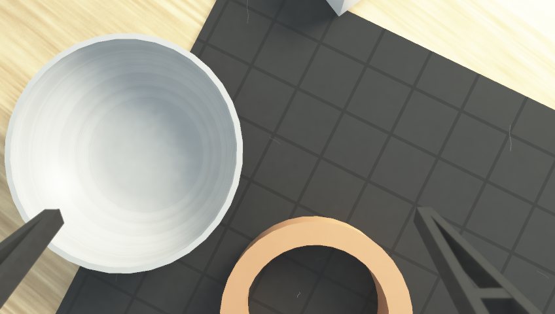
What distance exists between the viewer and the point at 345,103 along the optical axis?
225 millimetres

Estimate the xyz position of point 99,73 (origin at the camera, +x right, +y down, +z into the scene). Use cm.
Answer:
(-10.0, -4.7, 21.2)

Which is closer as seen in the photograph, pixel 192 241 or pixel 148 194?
pixel 192 241

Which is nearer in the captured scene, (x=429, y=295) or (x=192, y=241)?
(x=192, y=241)

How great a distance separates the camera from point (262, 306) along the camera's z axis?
0.221 meters

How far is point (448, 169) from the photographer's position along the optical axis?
0.727 feet

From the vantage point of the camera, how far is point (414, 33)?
22.8 centimetres

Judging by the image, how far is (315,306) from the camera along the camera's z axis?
0.220 m

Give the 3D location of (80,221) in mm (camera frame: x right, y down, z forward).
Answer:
(-110, 36, 209)

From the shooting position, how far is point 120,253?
20.1cm

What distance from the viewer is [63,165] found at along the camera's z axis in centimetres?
21.5

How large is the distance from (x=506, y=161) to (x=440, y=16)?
3.74 inches

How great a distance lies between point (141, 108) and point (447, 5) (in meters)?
0.194

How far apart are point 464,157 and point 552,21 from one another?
0.322 ft

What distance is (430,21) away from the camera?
0.228 m

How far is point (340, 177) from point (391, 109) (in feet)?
0.165

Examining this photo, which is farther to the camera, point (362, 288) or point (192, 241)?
point (362, 288)
